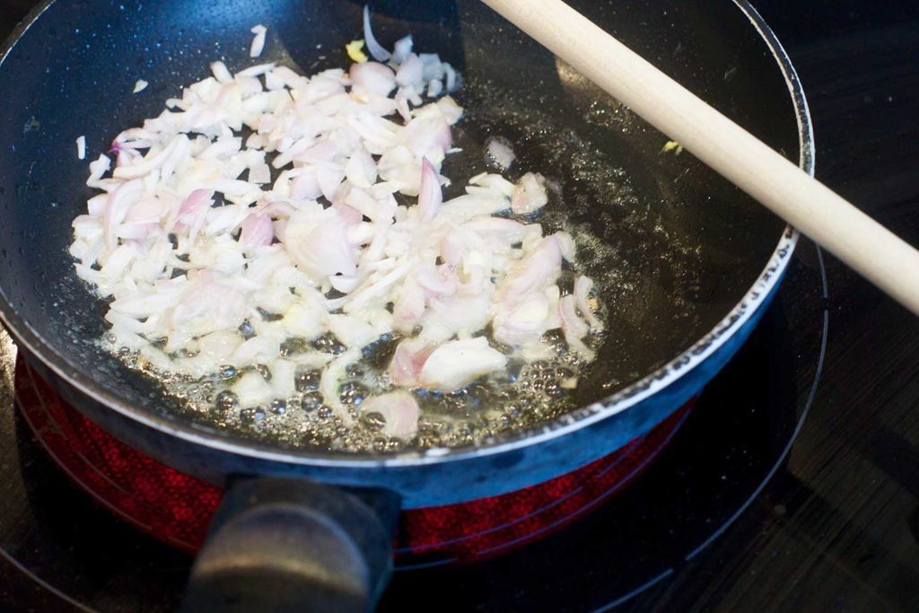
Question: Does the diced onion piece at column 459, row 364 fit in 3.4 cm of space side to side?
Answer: yes

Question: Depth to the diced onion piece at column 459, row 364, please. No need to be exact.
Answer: roughly 39 cm

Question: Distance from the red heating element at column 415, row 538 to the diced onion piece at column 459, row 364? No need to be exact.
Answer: roughly 6 cm

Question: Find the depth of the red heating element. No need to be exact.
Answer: roughly 36 cm

